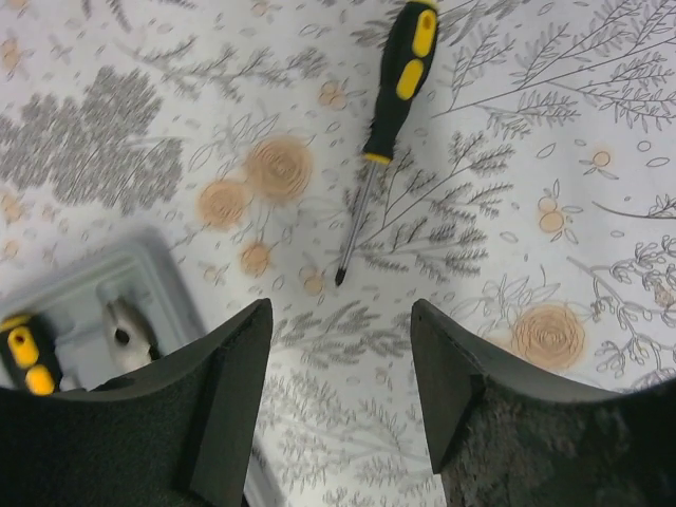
- additional distance the point at (506,150) beyond the point at (528,455): 17 cm
- measured depth of the point at (334,382): 25 cm
- range to the point at (18,92): 26 cm
- Euclidean the point at (334,382)–the point at (528,455): 20 cm
- the point at (382,52) z-depth: 23 cm
- the point at (327,419) to the point at (452,78) dist: 21 cm
- distance between the point at (506,150) and the point at (18,92): 30 cm
